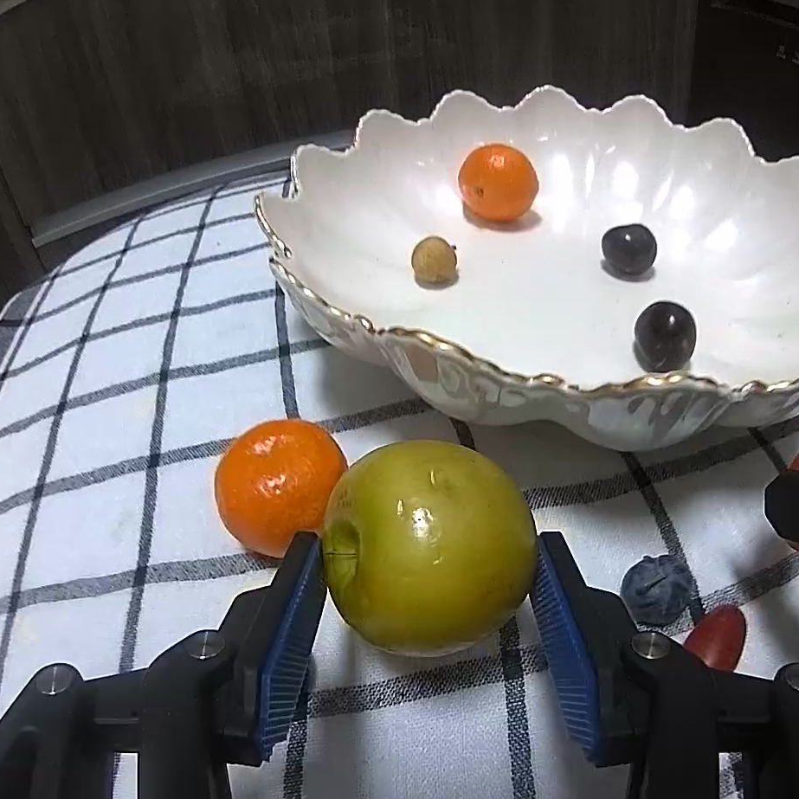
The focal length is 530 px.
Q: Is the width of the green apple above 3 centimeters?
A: Yep.
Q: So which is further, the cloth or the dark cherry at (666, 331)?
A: The dark cherry.
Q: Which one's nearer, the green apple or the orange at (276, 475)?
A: The green apple.
